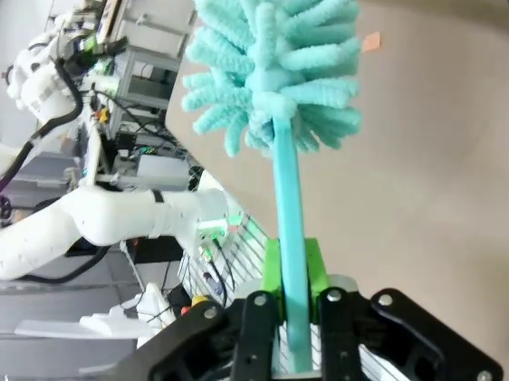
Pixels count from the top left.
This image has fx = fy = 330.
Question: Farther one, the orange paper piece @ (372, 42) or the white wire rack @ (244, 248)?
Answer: the white wire rack

